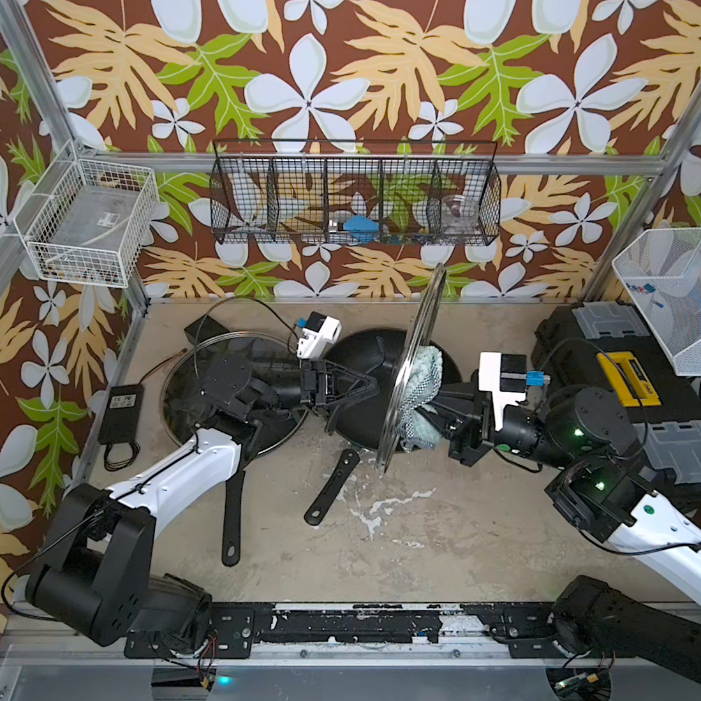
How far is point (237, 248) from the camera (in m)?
1.143
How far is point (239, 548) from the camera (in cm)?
74.6
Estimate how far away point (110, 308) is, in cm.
112.7
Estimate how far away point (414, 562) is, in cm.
83.2
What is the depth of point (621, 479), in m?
0.516
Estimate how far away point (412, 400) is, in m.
0.516
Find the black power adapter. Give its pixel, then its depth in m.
(122, 416), 1.000 m
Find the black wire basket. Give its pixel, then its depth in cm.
(330, 194), 99.2 cm
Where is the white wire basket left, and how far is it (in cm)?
(90, 223), 87.3 cm
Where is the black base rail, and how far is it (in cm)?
(527, 631), 75.7 cm
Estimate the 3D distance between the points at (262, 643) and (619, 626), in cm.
52.0
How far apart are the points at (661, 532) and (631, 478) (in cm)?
6.1
